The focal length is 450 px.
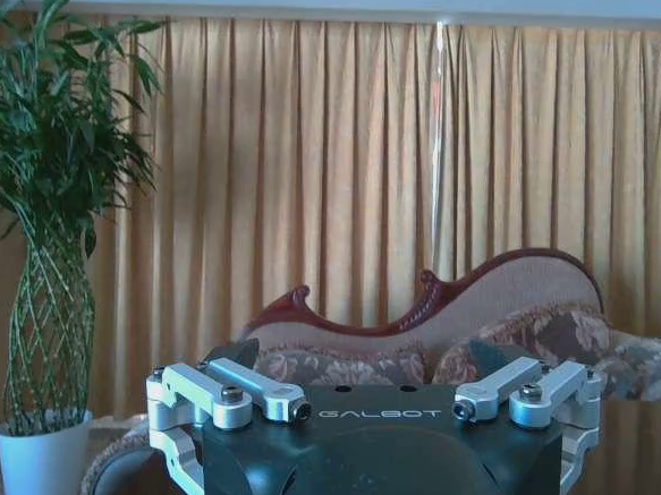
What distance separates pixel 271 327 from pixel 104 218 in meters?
1.14

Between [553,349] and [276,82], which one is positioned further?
[276,82]

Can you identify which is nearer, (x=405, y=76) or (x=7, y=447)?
(x=7, y=447)

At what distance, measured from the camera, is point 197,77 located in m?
2.53

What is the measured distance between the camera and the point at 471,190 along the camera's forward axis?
2562mm

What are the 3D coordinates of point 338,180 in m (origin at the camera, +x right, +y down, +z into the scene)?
(0.046, -0.380, 2.532)

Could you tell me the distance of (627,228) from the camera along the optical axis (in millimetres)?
2554

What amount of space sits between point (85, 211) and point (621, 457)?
195.6 centimetres

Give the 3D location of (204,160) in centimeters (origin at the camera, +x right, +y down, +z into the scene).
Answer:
(-71.1, -49.5, 254.1)

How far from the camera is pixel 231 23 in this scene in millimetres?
2525

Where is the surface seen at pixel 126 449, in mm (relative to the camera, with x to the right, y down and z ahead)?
(-495, 490, 1094)

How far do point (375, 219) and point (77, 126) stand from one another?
1.50m

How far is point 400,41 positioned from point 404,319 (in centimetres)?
159.8

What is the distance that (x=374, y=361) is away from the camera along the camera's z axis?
1.78 m

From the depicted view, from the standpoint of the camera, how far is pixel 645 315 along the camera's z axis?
2.52 meters

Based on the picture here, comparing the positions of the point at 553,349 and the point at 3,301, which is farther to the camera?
the point at 3,301

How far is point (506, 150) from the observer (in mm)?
2570

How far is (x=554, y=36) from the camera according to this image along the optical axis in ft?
8.39

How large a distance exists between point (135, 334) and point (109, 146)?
1152mm

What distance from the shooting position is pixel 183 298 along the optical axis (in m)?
2.56

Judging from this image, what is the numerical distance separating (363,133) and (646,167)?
168.0 centimetres
